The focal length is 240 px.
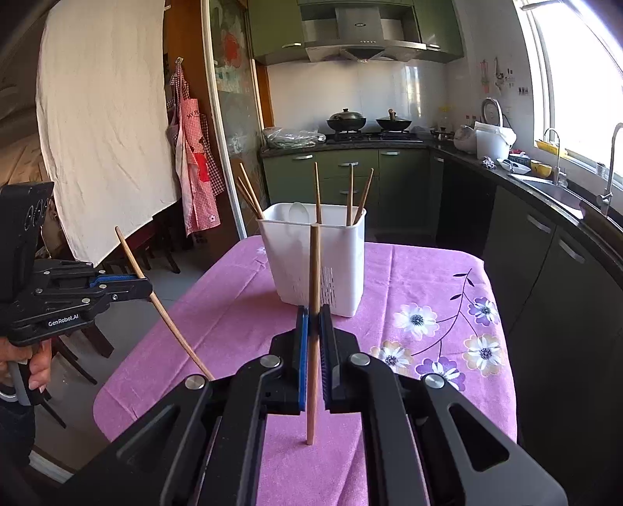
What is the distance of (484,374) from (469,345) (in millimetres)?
54

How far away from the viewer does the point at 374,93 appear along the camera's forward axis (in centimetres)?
176.5

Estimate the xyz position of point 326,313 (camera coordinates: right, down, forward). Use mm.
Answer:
(8, 28, 115)

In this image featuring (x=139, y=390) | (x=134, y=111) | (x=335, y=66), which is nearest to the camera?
(x=139, y=390)

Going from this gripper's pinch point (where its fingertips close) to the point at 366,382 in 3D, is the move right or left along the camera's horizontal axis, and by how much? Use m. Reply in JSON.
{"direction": "right", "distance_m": 0.018}

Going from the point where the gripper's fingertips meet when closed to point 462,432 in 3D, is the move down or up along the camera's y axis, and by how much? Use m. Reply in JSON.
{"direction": "down", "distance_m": 0.019}

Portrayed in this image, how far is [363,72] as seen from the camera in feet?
5.483

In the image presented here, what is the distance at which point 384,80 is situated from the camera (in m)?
1.688

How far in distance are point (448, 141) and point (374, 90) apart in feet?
2.711

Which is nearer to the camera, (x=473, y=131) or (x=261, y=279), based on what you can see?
(x=261, y=279)

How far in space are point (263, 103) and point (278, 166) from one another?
656 mm

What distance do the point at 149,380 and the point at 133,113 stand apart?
3.843 ft

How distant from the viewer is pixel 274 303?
409mm

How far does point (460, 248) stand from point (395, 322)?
1.194m

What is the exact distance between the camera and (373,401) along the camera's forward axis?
6.0cm

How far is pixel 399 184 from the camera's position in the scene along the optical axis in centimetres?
170.8

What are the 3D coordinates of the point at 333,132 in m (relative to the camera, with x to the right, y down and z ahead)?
(0.216, -1.116, 1.951)

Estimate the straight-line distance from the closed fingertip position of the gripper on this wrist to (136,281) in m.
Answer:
0.158

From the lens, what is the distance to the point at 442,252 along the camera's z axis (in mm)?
471

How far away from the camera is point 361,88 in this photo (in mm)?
1757

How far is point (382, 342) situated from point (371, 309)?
0.068 m

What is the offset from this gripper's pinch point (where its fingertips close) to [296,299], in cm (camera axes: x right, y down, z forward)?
(-2.3, 3.2, 25.7)

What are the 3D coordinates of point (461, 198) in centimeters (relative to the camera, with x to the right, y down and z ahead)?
(87.0, -33.5, 114.5)

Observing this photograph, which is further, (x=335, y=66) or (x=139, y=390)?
(x=335, y=66)

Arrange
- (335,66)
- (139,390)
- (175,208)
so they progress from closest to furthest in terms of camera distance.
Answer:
(139,390), (335,66), (175,208)

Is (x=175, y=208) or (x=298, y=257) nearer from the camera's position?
(x=298, y=257)

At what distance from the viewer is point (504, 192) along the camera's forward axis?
2.362ft
